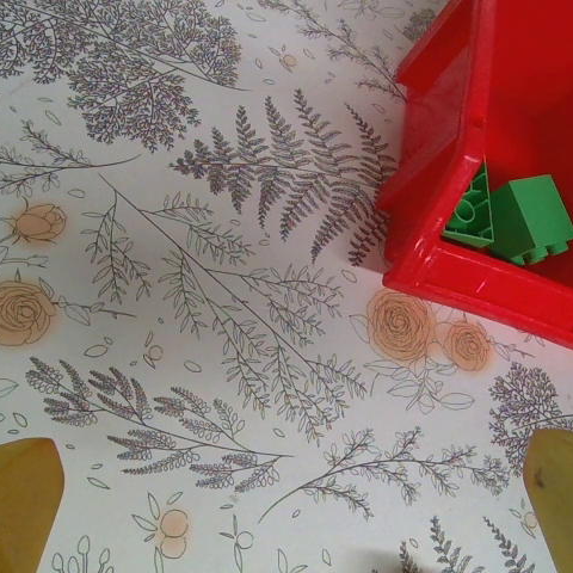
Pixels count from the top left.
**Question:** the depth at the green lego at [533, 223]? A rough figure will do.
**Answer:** Somewhere near 24 cm.

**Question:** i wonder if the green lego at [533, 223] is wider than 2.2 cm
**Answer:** Yes

